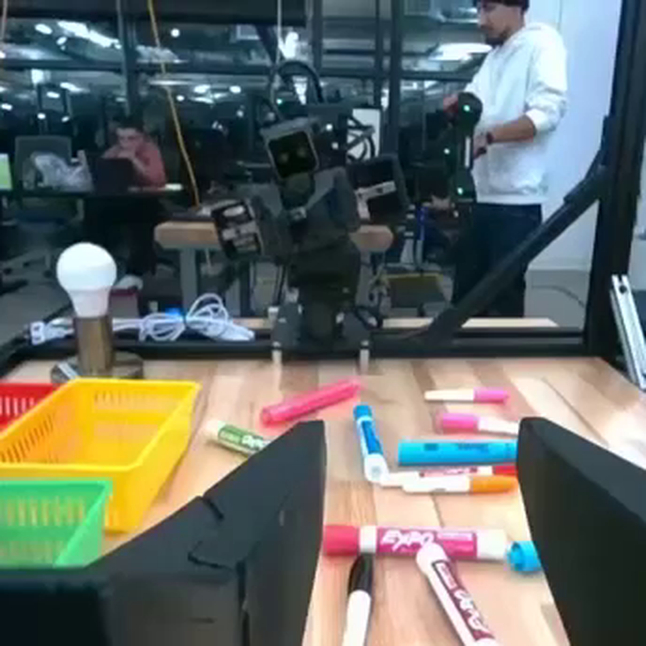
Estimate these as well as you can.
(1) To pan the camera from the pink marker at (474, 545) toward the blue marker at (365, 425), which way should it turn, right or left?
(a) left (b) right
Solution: a
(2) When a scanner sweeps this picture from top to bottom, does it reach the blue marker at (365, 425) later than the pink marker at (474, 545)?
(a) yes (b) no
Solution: b
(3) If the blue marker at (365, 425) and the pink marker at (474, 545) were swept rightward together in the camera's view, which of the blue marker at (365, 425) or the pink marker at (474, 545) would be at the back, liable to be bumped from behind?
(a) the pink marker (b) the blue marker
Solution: b
